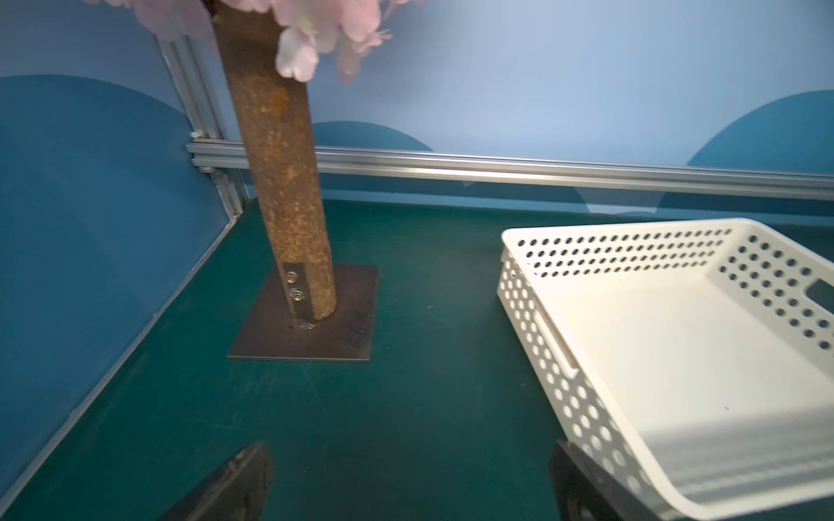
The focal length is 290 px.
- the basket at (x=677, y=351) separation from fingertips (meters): 0.35
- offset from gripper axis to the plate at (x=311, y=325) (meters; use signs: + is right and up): [-0.11, -0.09]
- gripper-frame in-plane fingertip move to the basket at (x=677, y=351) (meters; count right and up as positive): [0.28, -0.11]
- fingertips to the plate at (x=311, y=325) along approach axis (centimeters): 19
